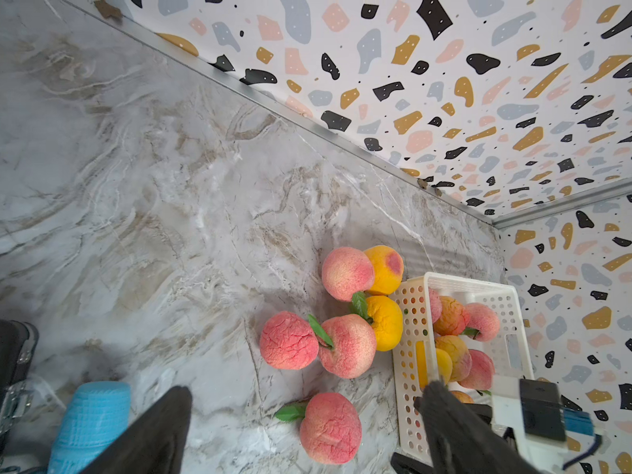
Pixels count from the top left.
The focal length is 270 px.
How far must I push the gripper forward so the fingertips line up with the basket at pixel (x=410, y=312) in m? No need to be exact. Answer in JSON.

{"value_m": 0.26}

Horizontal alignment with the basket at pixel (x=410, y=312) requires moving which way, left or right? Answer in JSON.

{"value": "right"}

